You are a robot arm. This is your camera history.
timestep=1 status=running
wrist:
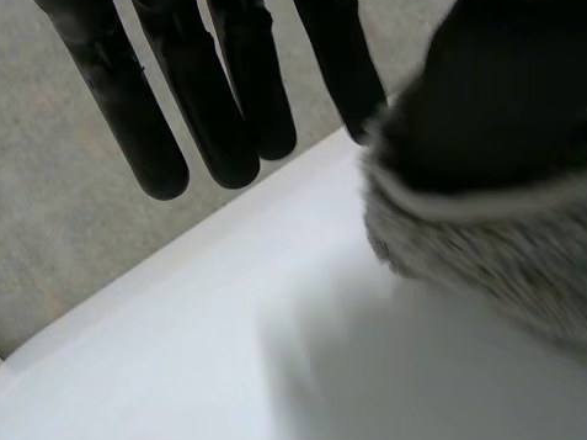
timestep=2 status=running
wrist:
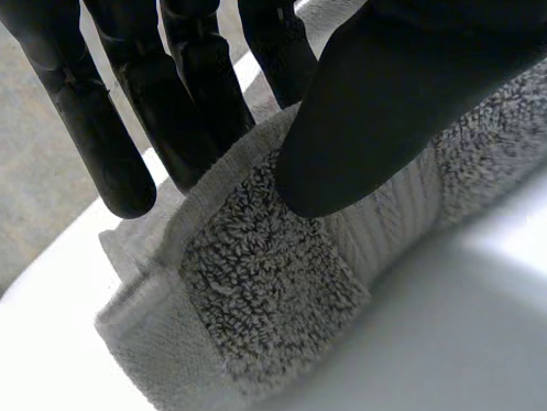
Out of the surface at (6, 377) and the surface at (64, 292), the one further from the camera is the surface at (64, 292).
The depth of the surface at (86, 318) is 377 mm.
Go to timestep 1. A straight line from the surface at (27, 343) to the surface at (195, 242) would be 258 mm long.
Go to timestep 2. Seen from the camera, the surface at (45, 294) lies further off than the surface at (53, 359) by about 135 mm.
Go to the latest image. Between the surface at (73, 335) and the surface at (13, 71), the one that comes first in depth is the surface at (73, 335).
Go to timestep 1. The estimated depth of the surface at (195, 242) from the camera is 559 mm.
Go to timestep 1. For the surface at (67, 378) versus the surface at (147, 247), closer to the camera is the surface at (67, 378).
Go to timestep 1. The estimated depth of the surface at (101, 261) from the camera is 620 mm.
